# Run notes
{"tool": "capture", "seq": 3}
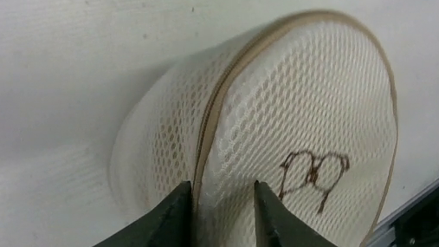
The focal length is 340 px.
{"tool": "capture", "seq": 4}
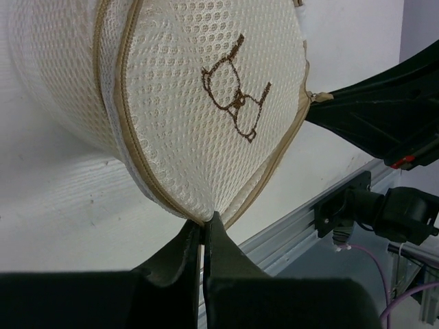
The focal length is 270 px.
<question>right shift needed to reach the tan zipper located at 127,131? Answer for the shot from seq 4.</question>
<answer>No</answer>
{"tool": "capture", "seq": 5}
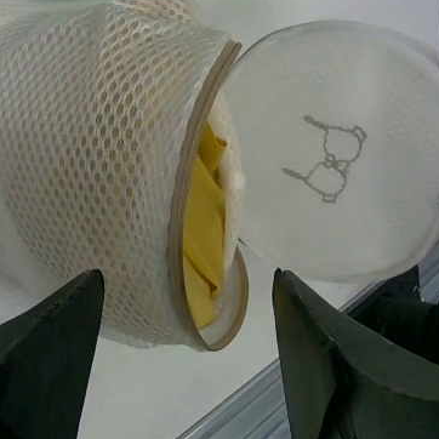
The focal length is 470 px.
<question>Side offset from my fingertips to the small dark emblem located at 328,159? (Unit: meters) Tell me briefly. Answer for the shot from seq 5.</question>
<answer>0.073 metres to the right or so.</answer>
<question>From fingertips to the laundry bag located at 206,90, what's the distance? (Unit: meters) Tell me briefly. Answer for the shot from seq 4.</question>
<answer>About 0.064 metres straight-line.</answer>
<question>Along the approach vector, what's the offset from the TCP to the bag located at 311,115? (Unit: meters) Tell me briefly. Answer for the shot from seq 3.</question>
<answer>0.031 metres or so.</answer>
